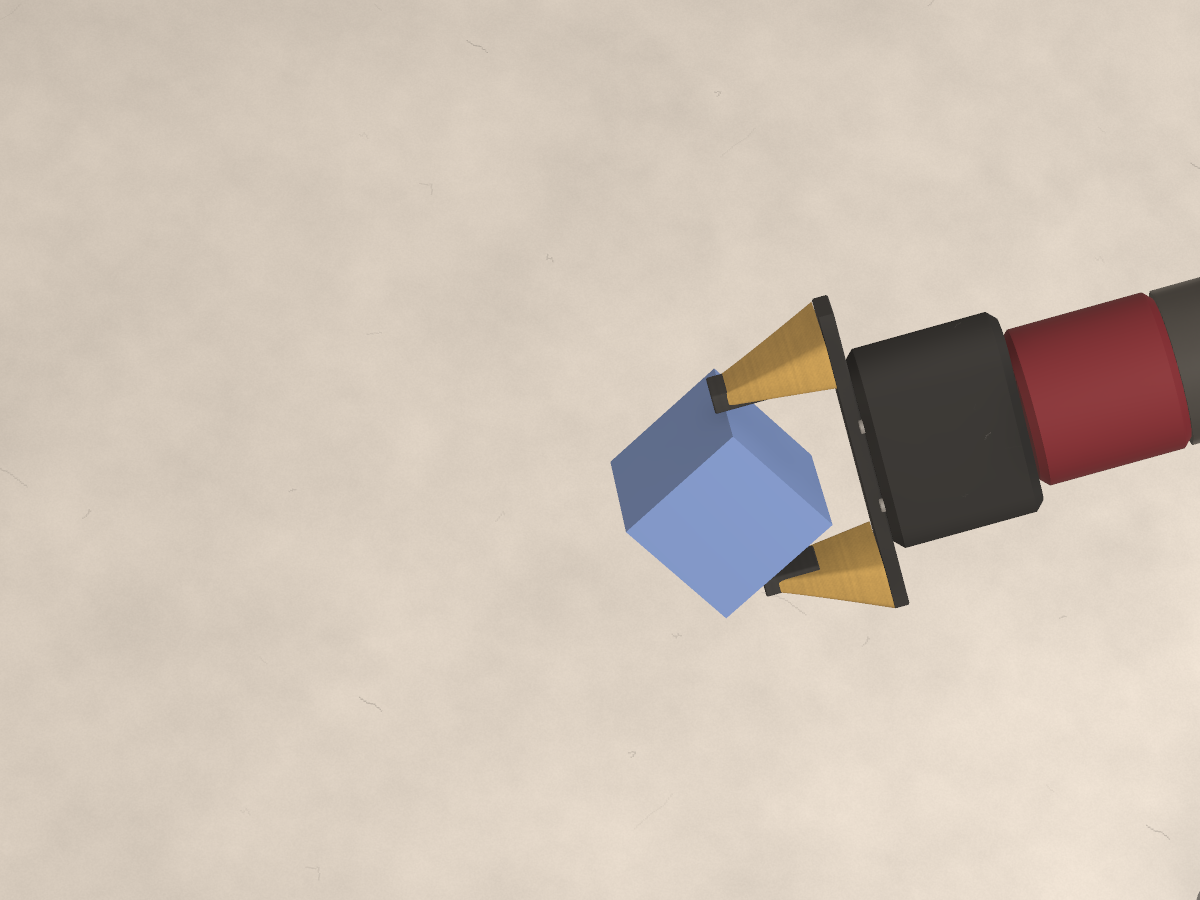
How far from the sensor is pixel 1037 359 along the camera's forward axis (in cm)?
164.3

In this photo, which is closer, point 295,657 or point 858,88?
point 295,657

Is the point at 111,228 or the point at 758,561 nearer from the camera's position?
the point at 758,561

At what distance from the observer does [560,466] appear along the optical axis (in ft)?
6.005

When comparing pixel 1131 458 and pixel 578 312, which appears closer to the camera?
pixel 1131 458

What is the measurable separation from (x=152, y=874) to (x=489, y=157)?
0.352 m

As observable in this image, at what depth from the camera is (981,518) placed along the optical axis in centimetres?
167.2

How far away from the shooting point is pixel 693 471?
1.636 metres

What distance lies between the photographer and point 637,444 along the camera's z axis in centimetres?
168.3

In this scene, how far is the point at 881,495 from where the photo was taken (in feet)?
5.477

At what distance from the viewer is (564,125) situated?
1.909 metres

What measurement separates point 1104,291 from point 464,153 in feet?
0.892

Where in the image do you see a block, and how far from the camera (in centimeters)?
[719,497], 164.1 centimeters

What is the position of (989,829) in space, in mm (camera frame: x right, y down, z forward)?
(151, 147, 1776)

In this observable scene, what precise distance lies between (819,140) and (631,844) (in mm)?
336

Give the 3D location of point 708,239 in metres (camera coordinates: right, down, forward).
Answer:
(0.045, -0.087, 1.890)

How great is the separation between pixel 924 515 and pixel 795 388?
0.241 feet

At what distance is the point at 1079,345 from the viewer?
164.3 cm
